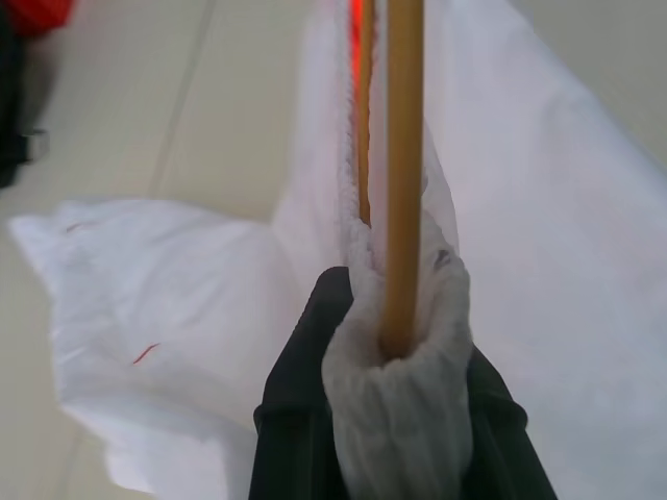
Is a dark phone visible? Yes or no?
No
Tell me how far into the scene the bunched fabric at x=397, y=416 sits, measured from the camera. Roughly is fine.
The bunched fabric at x=397, y=416 has a depth from the camera of 62 mm.
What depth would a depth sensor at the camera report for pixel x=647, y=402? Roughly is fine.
Pixel x=647, y=402 appears at a camera distance of 155 mm.
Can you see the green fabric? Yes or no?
No
